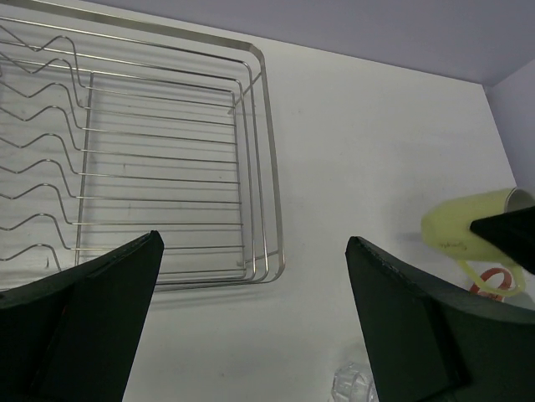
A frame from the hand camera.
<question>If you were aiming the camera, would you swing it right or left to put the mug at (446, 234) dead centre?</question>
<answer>right</answer>
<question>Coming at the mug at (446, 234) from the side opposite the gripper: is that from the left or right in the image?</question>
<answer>right</answer>
